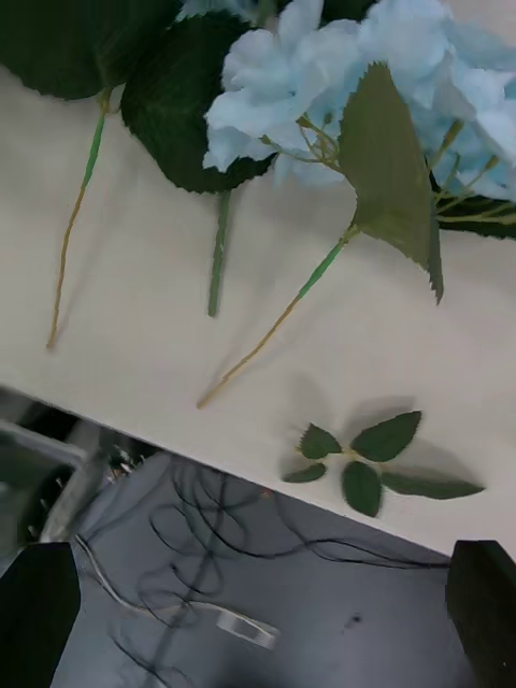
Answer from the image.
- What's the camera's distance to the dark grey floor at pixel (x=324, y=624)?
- ~149.9 centimeters
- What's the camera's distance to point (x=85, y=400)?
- ~37.0 centimeters
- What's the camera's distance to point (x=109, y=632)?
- ~182.2 centimeters
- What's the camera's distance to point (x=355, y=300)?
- ~27.9 centimeters
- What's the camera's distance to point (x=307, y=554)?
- ~139.2 centimeters
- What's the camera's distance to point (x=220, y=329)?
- ~31.1 centimeters
